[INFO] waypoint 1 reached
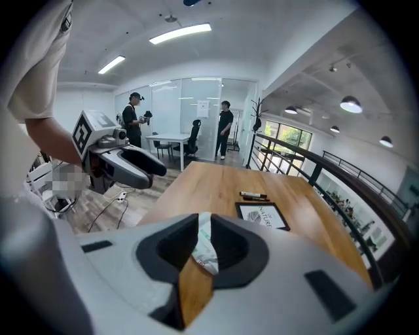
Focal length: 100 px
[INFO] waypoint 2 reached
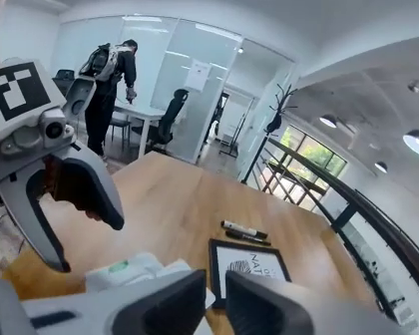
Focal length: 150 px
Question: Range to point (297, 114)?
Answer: 4.72 metres

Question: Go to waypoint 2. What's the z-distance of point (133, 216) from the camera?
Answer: 0.32 metres

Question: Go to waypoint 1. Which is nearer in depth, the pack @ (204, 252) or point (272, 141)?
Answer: the pack @ (204, 252)

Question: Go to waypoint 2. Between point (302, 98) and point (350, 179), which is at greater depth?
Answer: point (350, 179)

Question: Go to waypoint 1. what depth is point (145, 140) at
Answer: 3.25 metres

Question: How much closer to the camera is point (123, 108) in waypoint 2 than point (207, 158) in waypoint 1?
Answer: 1.21 metres

